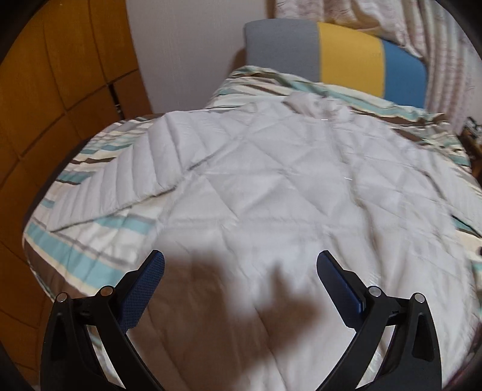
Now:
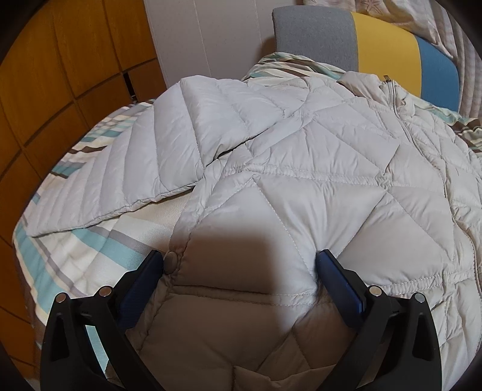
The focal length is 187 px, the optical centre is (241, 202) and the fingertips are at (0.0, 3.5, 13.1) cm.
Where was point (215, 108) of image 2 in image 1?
[188, 138]
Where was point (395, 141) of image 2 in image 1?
[308, 147]
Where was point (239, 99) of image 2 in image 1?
[204, 130]
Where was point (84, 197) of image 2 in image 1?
[102, 196]
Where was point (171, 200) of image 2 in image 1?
[165, 193]
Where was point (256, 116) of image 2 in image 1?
[212, 142]
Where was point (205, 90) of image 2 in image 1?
[183, 124]
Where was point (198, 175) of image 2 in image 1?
[179, 178]
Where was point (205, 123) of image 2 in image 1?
[183, 148]
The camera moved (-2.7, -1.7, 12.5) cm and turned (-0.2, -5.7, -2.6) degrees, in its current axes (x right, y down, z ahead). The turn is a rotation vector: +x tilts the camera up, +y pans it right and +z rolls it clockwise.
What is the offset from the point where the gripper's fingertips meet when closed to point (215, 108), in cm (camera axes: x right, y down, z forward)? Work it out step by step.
Same point in image 1: (188, 138)
Lens distortion: significant, but it mostly cancels in the depth
With the camera's turn undone = (188, 138) rotated by (0.2, 5.7, 2.6) degrees = (210, 137)
Shift in y = 137 - 108 = 29 px
Pixels from centre = 137 - 202 = -65 px
Depth = (focal length * move down - pixels from centre * move ahead) / shift = (187 * (-1.7) - (-65) * 12.5) / 29 = (-317.9 - (-812.5)) / 29 = 494.6 / 29 = 17.1 cm
Right of the camera ~ -2.6 cm
Down from the camera ~ -9.6 cm
Offset = (right, down, depth) - fingertips = (-2.6, -9.6, 17.1) - (0.0, 3.5, 13.1) = (-2.6, -13.1, 4.0) cm
Between the fingers? no
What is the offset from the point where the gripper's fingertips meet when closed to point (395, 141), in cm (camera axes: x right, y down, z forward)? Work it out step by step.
Same point in image 1: (308, 147)
Lens distortion: too large to triangulate
Depth ~ 14.6 cm
Right of the camera ~ 17.0 cm
Down from the camera ~ -6.8 cm
Offset = (right, down, depth) - fingertips = (17.0, -6.8, 14.6) - (0.0, 3.5, 13.1) = (17.0, -10.3, 1.5) cm
Between the fingers? no
